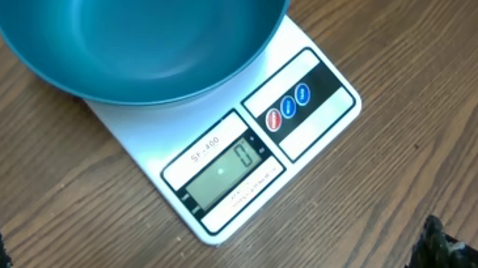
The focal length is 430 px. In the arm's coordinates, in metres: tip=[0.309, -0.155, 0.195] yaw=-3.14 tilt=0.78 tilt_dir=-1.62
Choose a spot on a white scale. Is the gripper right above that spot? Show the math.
White scale: pixel (220, 145)
Going straight down, the gripper lands at: (198, 243)
Gap right in the image ≈ 0.014 m
Gap up in the image ≈ 0.063 m
Image right, in the arm's axes = (cos(yaw), sin(yaw)) = (cos(-3.14), sin(-3.14)) = (-1.000, -0.002)
Image up, in the arm's axes = (-sin(yaw), cos(yaw)) = (0.002, -1.000)
Move = gap right · image right + gap up · image up = 0.014 · (-1.000, -0.002) + 0.063 · (0.002, -1.000) = (-0.014, -0.063) m
Target = tip + move = (0.309, -0.155) + (-0.014, -0.063) = (0.295, -0.218) m
Length of the move = √((-0.014)² + (-0.063)²) = 0.065 m
Lined up (within 0.02 m)? 0.065 ≥ 0.02, so no
